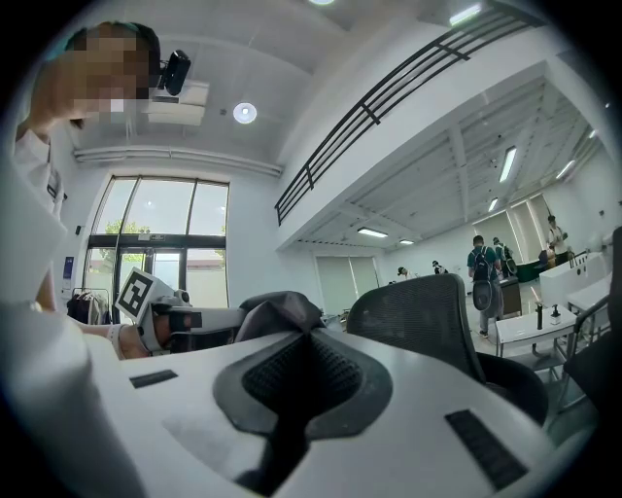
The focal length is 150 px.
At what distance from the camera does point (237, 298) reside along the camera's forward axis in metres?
2.932

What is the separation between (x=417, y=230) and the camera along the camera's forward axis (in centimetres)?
435.9

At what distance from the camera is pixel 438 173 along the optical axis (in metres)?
1.839

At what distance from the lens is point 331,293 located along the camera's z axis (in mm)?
4330

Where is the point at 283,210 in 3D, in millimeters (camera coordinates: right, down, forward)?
(-691, -1103, 3608)

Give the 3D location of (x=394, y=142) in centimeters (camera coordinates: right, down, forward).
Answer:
(86.3, -115.3, 118.2)

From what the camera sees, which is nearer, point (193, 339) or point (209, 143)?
point (193, 339)

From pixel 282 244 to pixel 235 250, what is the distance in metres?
1.111

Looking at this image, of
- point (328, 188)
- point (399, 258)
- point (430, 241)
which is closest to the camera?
point (328, 188)

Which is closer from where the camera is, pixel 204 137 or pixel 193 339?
pixel 193 339

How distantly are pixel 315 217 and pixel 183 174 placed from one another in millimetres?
3837

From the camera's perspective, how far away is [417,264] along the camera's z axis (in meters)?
4.935

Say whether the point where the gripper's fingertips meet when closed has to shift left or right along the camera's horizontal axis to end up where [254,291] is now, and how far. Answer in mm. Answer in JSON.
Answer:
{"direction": "left", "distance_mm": 1269}

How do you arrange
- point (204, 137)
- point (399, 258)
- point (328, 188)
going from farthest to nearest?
point (399, 258) > point (204, 137) > point (328, 188)

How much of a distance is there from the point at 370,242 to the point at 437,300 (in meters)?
5.355

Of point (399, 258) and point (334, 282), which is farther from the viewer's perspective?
point (399, 258)

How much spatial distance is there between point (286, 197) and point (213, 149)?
246.6 cm

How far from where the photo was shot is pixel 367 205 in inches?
106.46

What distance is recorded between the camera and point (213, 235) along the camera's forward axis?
3133mm

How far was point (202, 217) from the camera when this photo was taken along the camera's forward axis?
3.125 meters

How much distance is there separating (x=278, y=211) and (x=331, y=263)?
2272 millimetres

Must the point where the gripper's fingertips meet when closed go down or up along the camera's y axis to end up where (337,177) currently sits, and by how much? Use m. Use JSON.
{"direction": "up", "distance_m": 1.098}

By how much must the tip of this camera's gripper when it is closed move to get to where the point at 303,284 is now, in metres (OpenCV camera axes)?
(-0.175, 0.758, 3.746)

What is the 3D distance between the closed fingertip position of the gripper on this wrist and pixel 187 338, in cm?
18.7

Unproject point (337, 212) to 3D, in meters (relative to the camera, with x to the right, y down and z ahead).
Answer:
(0.534, -0.815, 2.796)

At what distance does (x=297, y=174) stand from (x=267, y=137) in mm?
1875

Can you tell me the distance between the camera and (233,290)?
2937 millimetres
